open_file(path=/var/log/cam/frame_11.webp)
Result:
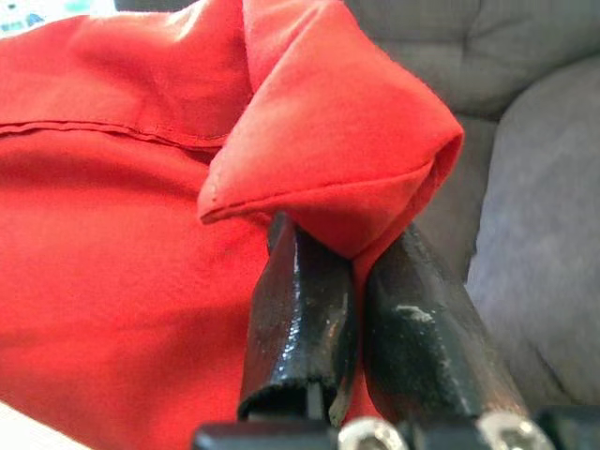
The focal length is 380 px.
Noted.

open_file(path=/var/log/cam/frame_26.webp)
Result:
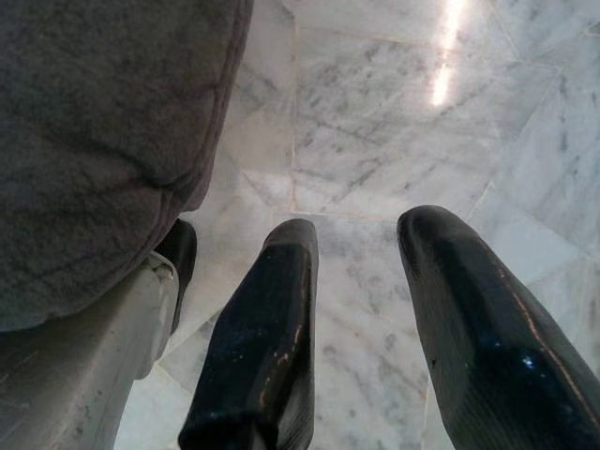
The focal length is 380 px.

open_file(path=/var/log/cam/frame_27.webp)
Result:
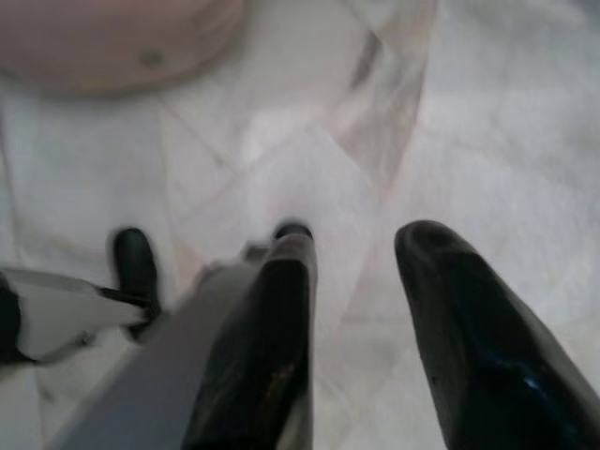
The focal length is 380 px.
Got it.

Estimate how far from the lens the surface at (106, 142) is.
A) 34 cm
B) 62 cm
B
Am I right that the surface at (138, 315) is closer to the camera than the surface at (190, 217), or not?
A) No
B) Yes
B
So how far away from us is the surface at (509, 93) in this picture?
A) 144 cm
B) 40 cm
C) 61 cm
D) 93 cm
C
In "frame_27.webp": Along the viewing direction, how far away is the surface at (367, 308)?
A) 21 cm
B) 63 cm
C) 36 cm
B
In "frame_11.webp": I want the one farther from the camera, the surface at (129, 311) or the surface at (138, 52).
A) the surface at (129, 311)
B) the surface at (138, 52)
B
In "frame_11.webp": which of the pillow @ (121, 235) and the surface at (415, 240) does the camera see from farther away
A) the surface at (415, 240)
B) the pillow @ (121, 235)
B
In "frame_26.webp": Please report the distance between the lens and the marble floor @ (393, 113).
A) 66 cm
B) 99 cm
A
